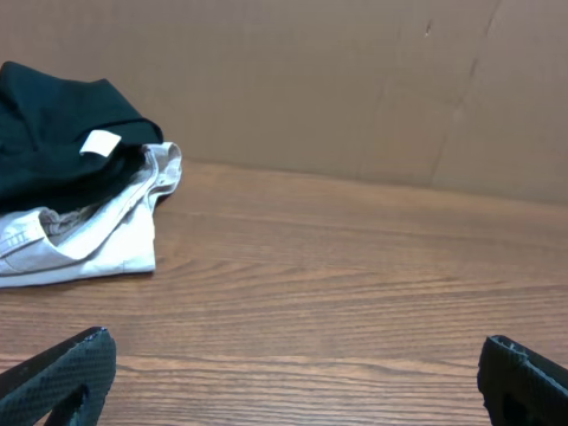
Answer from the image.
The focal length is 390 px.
Q: Would the hand remain short of the black garment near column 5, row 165 following a 38 centimetres forward move along its axis? (yes/no)
A: No
Q: I need to line up with the black garment. How far sideways in cm? Digits only. Count right as positive.
A: -22.2
